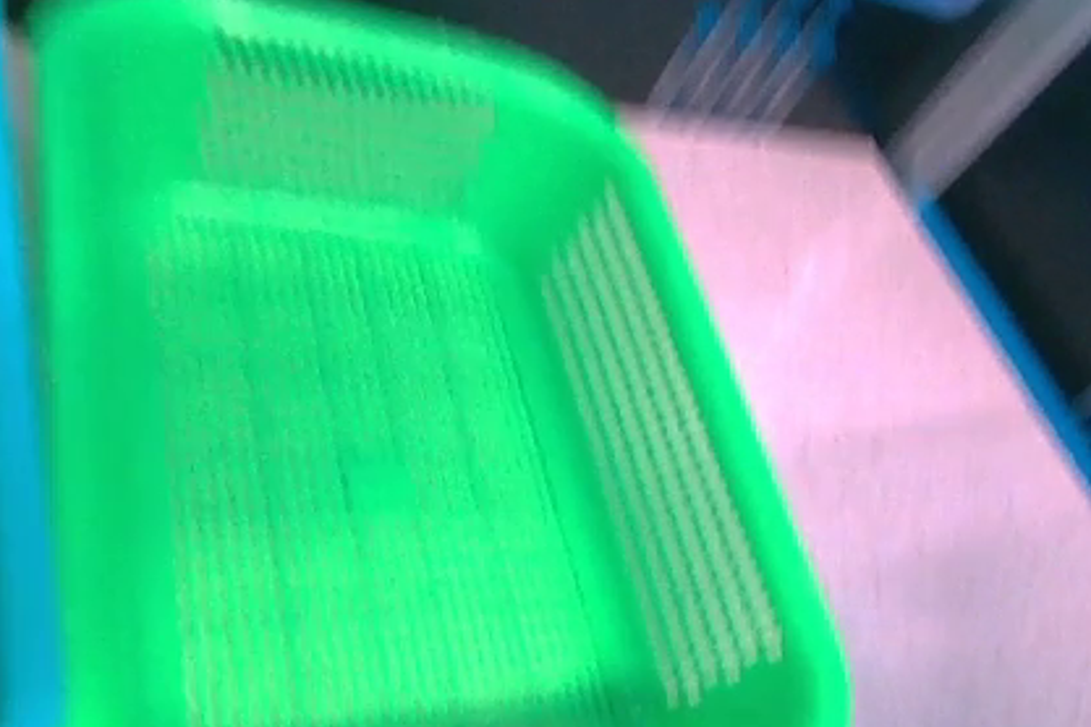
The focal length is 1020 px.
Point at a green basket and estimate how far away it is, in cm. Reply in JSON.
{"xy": [419, 500], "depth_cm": 44.7}
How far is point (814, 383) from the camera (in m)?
0.642
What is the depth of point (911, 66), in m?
0.784
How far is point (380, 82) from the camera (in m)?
0.473
